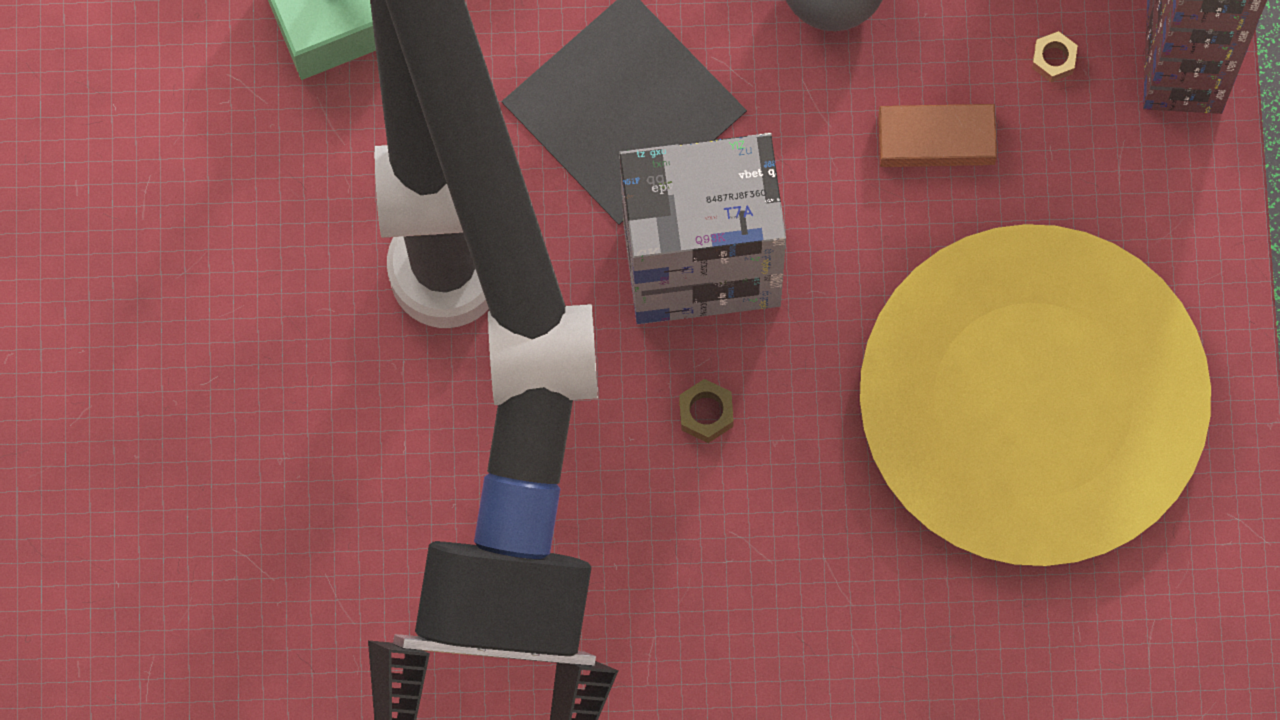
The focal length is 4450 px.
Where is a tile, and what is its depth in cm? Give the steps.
Location: (620, 99)
Opposite edges: (560, 162), (687, 49)
Apparent size = √((687 − 560)² + (162 − 49)²) = 170 px
True size ≈ 10.8 cm
Depth = focal length × true size ÷ apparent size = 4450 × 10.8 ÷ 170 = 282.7 cm
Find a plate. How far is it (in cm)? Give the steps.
Location: (1035, 395)
Opposite edges: (873, 330), (1197, 459)
Apparent size = √((1197 − 873)² + (459 − 330)²) = 349 px
True size ≈ 21.3 cm
Depth = focal length × true size ÷ apparent size = 4450 × 21.3 ÷ 349 = 271.6 cm
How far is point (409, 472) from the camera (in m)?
2.742
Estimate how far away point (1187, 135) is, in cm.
278.7
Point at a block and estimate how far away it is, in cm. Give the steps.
Location: (937, 135)
Opposite edges: (879, 136), (995, 134)
Apparent size = √((995 − 879)² + (136 − 134)²) = 116 px
True size ≈ 7.2 cm
Depth = focal length × true size ÷ apparent size = 4450 × 7.2 ÷ 116 = 276.2 cm
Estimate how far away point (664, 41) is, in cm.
280.3
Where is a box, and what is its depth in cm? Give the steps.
Location: (703, 228)
Opposite edges: (625, 238), (782, 218)
Apparent size = √((782 − 625)² + (238 − 218)²) = 158 px
True size ≈ 9.3 cm
Depth = focal length × true size ÷ apparent size = 4450 × 9.3 ÷ 158 = 261.9 cm
